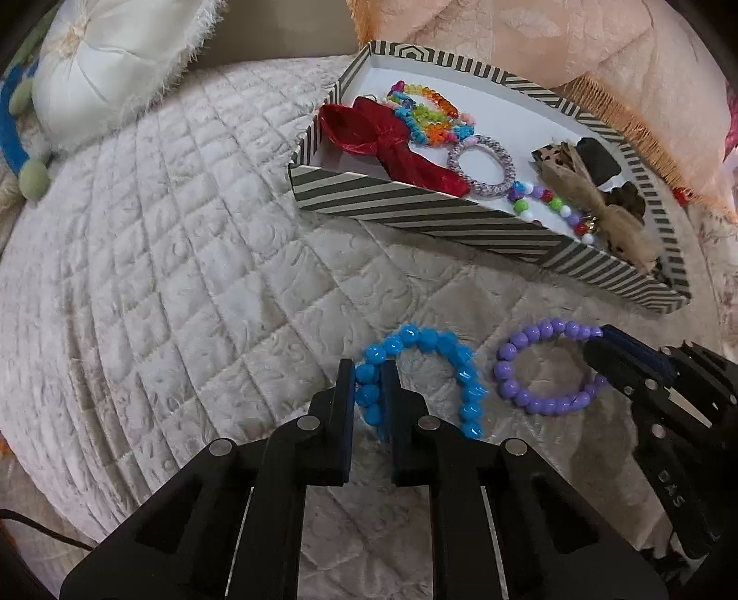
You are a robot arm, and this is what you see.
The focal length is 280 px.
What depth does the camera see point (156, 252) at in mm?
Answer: 145 mm.
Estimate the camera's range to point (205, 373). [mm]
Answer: 120 mm.
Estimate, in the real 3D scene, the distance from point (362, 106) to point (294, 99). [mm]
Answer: 92 mm.
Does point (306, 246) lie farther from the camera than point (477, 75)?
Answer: No.
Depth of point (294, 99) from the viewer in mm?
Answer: 206 mm.
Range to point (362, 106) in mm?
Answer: 163 mm.
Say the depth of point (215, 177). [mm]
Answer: 169 mm.
